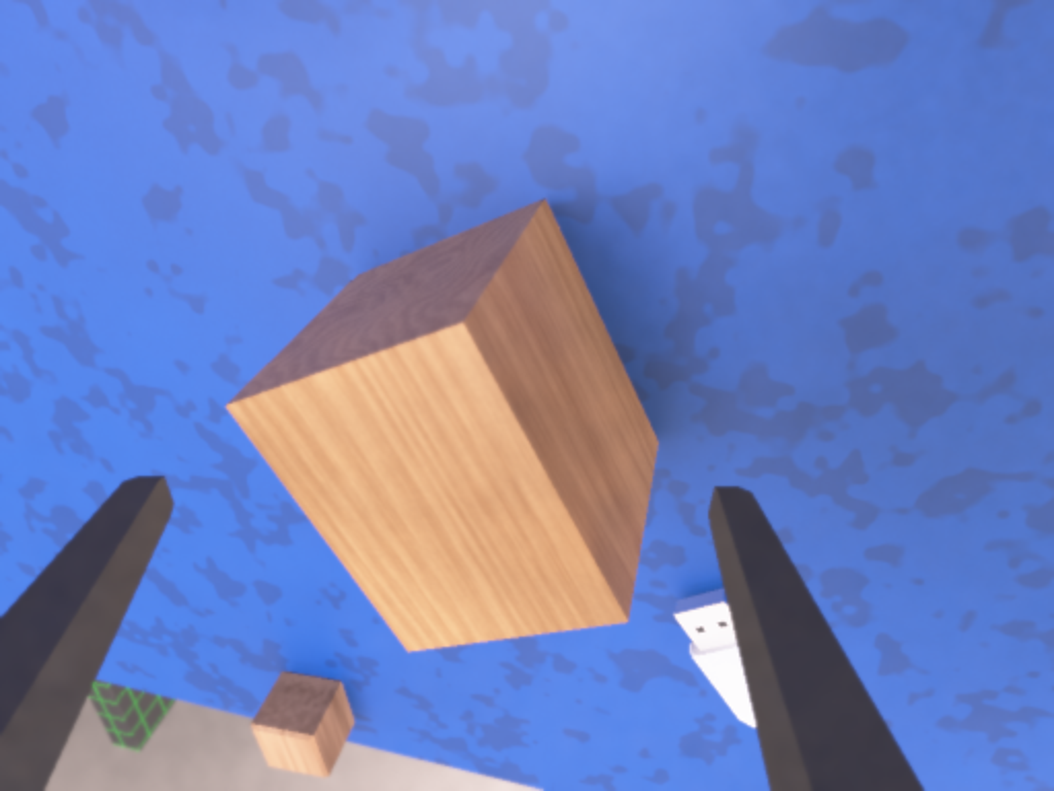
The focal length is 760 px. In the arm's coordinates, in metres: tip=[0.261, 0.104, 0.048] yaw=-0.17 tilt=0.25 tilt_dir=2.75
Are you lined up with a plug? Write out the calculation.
Plug: at (715, 647)
Going straight down, the gripper lands at: (446, 485)
Error right in the image ≈ 0.047 m
Error up in the image ≈ -0.069 m
Image right, in the arm's axes = (cos(yaw), sin(yaw)) = (cos(-0.17), sin(-0.17)) = (0.986, -0.169)
Image up, in the arm's axes = (-sin(yaw), cos(yaw)) = (0.169, 0.986)
Move = error right × image right + error up × image up = 0.047 × (0.986, -0.169) + (-0.069) × (0.169, 0.986) = (0.035, -0.076) m
Target = tip + move = (0.261, 0.104) + (0.035, -0.076) = (0.296, 0.028) m
Length of the move = √(0.035² + (-0.076)²) = 0.084 m
Lined up (within 0.02 m)? 0.084 ≥ 0.02, so no
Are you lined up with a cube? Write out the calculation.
Cube: at (303, 724)
Going straight down, the gripper lands at: (446, 485)
Error right in the image ≈ -0.055 m
Error up in the image ≈ -0.123 m
Image right, in the arm's axes = (cos(yaw), sin(yaw)) = (cos(-0.17), sin(-0.17)) = (0.986, -0.169)
Image up, in the arm's axes = (-sin(yaw), cos(yaw)) = (0.169, 0.986)
Move = error right × image right + error up × image up = -0.055 × (0.986, -0.169) + (-0.123) × (0.169, 0.986) = (-0.075, -0.112) m
Target = tip + move = (0.261, 0.104) + (-0.075, -0.112) = (0.186, -0.008) m
Length of the move = √((-0.075)² + (-0.112)²) = 0.135 m
Lined up (within 0.02 m)? 0.135 ≥ 0.02, so no
